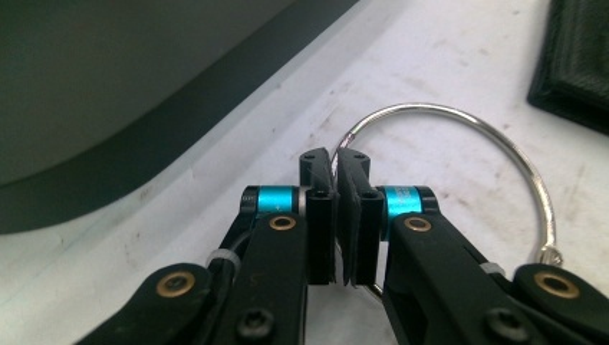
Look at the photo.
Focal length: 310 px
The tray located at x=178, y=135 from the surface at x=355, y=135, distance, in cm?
About 6.8 cm apart.
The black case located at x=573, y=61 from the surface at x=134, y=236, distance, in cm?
About 18.6 cm apart.
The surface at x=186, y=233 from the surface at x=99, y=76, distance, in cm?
About 8.4 cm apart.
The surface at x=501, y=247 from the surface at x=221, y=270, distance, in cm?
About 9.9 cm apart.
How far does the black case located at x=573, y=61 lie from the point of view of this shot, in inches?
The depth is 5.1 in.
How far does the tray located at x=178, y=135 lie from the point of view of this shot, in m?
The tray located at x=178, y=135 sits about 0.112 m away.
